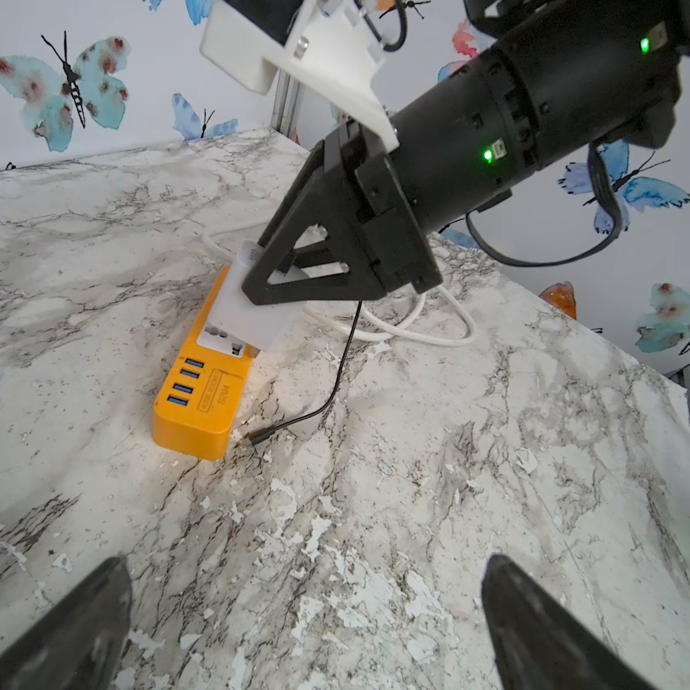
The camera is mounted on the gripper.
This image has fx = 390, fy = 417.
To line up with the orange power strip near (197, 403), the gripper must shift left.
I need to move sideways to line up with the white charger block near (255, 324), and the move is 0.027 m to the left.
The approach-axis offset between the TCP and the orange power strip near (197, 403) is 0.133 m.
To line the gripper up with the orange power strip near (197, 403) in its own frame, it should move 0.062 m to the left and 0.044 m down.
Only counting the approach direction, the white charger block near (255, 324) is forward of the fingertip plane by 0.148 m.
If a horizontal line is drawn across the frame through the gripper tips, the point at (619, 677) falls below it.
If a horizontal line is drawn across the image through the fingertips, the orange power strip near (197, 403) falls above it.
